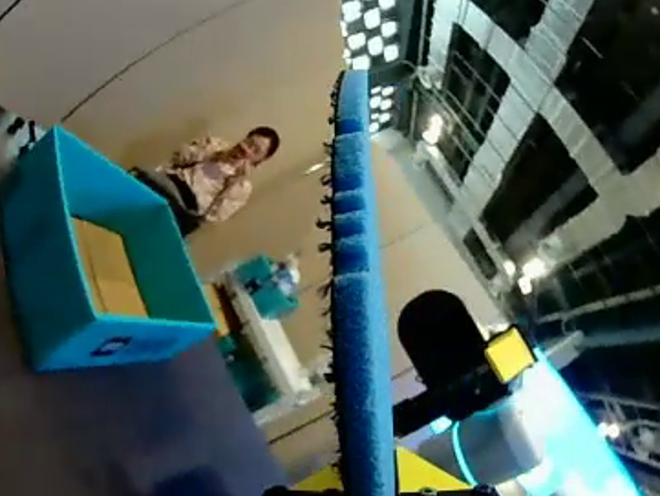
Input: Which is further off, the spot at pixel <560, 306> or the spot at pixel <606, 493>?
Output: spot at pixel <560, 306>
Input: Give me the range from the camera to the spot at pixel <176, 293>. Use m. Just the number.
Output: 0.73
Input: How far do you reckon the spot at pixel <478, 55> is from the spot at pixel <266, 86>? Use m. Just the number.
Output: 3.86
Input: Tell me how far into the scene the spot at pixel <478, 55> sits, measured from the camera. Use m. Just the number.
Output: 4.73
Input: Give me the depth of the spot at pixel <212, 147>. Use m. Just the number.
Output: 2.03
